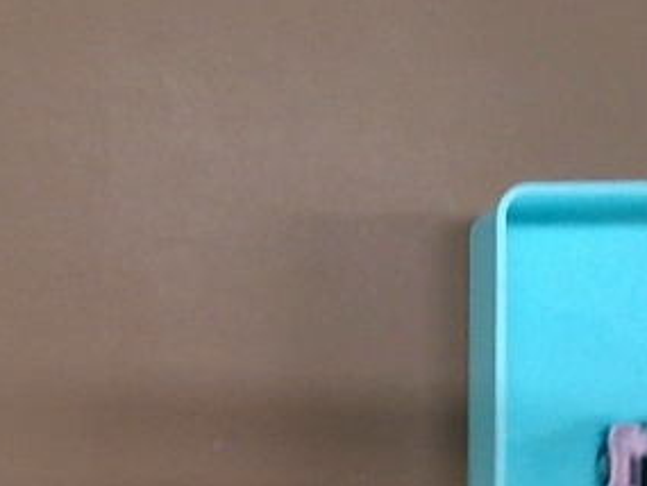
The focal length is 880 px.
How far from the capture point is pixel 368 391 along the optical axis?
514 mm

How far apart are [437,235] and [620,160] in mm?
112

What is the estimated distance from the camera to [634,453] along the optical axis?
483 millimetres

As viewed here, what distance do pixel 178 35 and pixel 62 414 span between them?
231mm

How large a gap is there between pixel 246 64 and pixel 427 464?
25.5 centimetres

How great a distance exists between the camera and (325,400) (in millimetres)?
512

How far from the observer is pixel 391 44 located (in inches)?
20.40

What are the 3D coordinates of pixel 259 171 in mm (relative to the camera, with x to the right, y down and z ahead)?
(-37, -41, 513)

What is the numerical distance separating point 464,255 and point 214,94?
0.171 meters

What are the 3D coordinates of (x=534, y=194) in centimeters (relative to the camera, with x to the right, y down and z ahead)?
(9.7, -2.2, 42.1)

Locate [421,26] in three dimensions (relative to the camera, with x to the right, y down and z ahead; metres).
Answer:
(0.054, -0.122, 0.519)

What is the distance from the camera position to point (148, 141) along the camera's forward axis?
51.0 centimetres

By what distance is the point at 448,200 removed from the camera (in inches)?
20.40

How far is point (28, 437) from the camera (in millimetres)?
502

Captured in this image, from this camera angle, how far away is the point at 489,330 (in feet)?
1.441

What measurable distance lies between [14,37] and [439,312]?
11.53 inches

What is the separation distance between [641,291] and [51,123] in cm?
35.4

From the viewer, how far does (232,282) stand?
0.511m
